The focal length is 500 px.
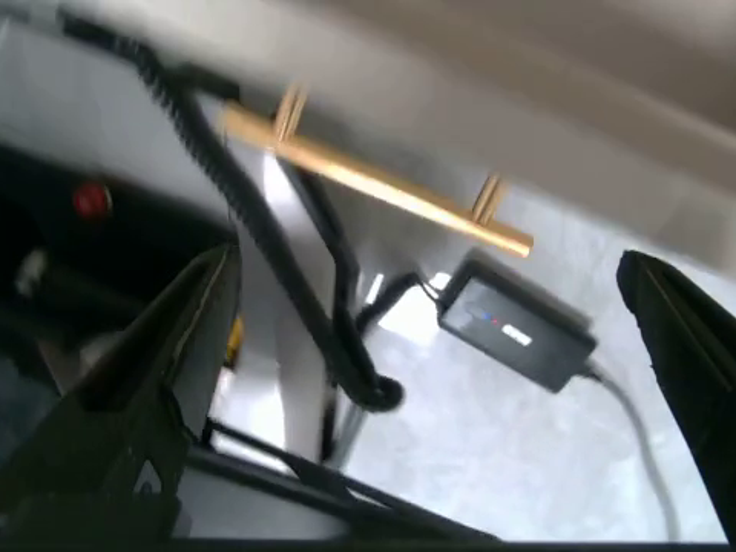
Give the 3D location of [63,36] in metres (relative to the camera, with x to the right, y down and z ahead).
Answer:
(-0.256, -0.203, 0.433)

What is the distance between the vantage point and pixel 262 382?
532 millimetres

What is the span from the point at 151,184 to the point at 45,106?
0.11 meters

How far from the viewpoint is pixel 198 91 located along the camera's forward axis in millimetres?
433

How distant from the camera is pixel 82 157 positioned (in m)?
0.47

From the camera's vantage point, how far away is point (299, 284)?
484 mm

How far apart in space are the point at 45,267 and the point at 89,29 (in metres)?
0.23

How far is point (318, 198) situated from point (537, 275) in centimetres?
38.2

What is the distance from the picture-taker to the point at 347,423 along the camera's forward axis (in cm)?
55.6

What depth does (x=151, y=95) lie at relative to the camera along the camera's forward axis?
1.434ft

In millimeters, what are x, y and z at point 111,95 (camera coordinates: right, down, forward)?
(-222, -157, 444)

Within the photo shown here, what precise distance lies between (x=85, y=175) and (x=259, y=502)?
35.5cm

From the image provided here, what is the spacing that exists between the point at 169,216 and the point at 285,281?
12.3 centimetres

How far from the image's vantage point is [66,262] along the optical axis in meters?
0.51

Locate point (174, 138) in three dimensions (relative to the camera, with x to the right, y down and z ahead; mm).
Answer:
(-171, -122, 450)

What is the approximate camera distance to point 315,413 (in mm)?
543

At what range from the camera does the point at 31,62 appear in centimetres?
44.3

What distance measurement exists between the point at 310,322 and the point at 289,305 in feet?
0.09
